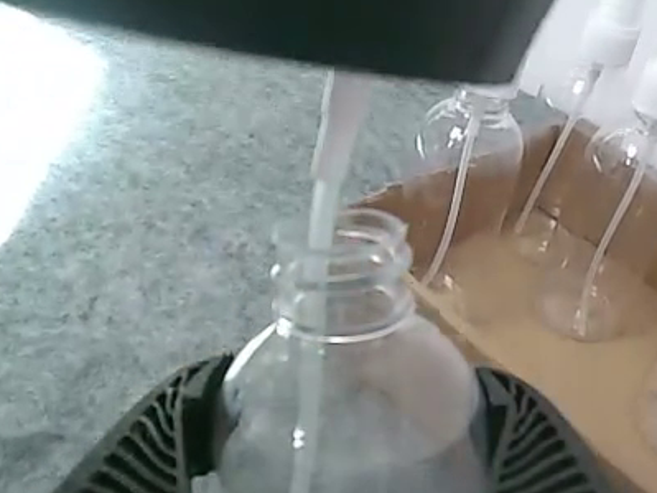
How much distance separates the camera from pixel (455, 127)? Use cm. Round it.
28 cm

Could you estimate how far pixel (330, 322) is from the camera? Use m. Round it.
0.11 m

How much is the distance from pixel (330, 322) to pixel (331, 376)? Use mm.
8 mm

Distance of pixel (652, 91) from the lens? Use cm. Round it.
27 cm

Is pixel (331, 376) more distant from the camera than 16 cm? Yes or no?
No

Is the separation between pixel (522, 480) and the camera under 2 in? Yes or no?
No

